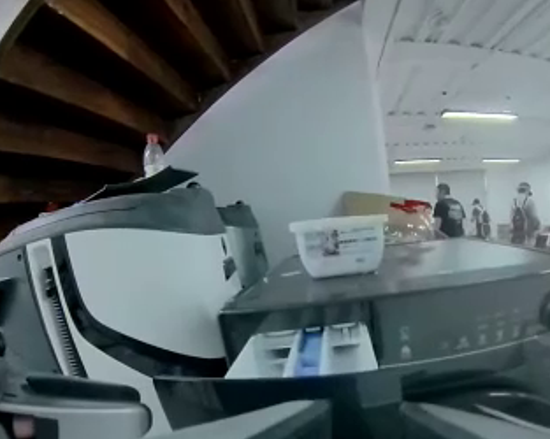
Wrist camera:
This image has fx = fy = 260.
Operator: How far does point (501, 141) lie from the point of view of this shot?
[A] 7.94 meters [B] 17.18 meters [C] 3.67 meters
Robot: [C] 3.67 meters
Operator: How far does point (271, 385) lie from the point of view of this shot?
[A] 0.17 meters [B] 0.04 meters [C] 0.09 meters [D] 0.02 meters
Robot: [A] 0.17 meters
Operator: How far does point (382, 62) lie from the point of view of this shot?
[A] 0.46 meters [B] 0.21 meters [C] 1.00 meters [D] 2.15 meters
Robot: [D] 2.15 meters
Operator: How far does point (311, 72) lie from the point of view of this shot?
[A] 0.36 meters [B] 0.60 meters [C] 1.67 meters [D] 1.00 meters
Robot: [C] 1.67 meters
